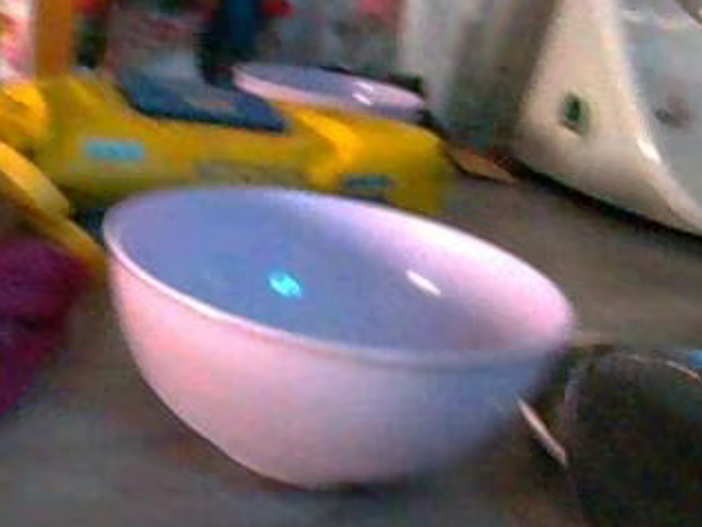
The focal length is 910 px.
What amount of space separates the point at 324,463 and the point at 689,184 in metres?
0.457

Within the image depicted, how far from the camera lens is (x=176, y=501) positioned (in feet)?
0.794

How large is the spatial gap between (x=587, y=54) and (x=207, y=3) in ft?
0.906

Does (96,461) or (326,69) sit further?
(326,69)

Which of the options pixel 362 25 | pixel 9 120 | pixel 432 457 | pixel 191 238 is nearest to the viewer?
pixel 432 457

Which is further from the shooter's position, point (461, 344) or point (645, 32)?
point (645, 32)

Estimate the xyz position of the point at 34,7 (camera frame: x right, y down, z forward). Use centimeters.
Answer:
(-19.0, -15.4, 52.4)

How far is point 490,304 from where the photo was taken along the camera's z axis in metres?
0.309

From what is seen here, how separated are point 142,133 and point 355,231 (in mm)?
147

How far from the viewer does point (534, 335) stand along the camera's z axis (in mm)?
278

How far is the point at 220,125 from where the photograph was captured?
46.7 cm

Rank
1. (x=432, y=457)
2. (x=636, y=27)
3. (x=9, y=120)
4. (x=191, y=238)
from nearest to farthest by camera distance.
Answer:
(x=432, y=457) < (x=191, y=238) < (x=9, y=120) < (x=636, y=27)

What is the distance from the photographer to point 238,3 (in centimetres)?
70.2

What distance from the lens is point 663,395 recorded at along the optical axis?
0.089 meters

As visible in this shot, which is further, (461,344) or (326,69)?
(326,69)

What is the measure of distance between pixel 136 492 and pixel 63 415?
4.4cm

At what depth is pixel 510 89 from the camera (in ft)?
2.654

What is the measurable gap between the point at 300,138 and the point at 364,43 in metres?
0.304

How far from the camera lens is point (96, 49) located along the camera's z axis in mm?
605

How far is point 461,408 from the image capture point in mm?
233

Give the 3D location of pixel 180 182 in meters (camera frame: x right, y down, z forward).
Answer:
(-0.083, -0.039, 0.430)

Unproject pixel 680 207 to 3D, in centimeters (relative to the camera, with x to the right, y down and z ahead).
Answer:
(21.3, -3.5, 62.1)

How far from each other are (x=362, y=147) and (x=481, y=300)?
0.648 feet
